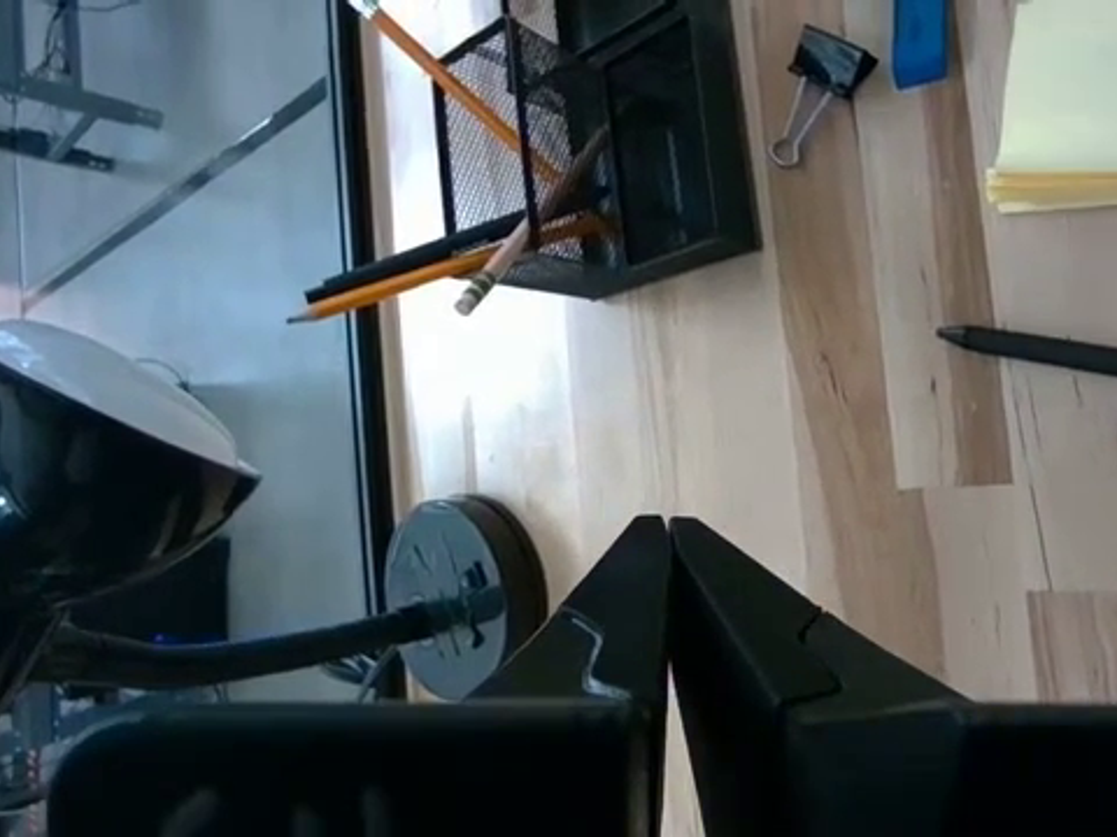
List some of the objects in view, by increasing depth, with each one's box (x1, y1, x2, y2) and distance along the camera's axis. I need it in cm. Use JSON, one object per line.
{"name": "black binder clip", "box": [768, 26, 877, 170], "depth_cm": 31.6}
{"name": "orange pencil", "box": [286, 216, 603, 323], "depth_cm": 32.6}
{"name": "black mesh desk organizer", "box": [435, 0, 759, 298], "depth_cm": 37.2}

